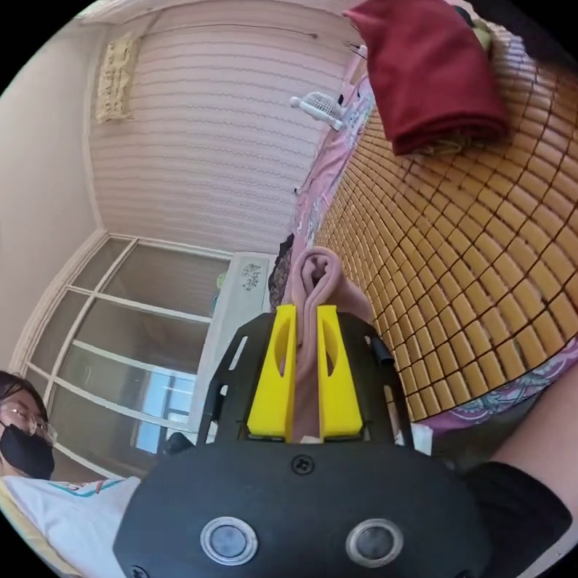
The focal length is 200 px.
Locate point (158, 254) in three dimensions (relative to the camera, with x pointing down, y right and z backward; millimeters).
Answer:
(-419, -1547, -2130)

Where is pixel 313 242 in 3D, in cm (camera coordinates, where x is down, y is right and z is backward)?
(-23.3, 12.1, -99.6)

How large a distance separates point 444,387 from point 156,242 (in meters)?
2.746

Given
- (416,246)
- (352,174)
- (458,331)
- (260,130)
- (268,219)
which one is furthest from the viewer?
(268,219)

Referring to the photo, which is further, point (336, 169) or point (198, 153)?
point (198, 153)

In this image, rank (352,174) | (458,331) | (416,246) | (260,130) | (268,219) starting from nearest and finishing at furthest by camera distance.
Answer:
(458,331)
(416,246)
(352,174)
(260,130)
(268,219)

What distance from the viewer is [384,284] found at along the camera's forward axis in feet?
1.214

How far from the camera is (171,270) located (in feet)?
6.791

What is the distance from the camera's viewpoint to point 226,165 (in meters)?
1.643

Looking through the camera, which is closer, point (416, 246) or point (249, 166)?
point (416, 246)

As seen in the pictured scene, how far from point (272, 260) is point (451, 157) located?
2.080 m

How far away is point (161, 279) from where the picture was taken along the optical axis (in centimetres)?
197.2

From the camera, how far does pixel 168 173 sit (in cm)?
163.3

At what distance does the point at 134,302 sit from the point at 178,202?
1.095 m

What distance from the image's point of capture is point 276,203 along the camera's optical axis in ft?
6.314

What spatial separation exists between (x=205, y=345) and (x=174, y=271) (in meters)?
1.017

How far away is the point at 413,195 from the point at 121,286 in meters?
2.493

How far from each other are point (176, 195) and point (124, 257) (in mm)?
920

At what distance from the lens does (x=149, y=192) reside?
174.7 centimetres

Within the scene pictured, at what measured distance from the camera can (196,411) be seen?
121.4 centimetres

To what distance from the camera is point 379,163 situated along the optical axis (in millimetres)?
460

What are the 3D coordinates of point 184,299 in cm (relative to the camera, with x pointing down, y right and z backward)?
(9.7, -105.9, -191.3)

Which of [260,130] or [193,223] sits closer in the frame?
[260,130]
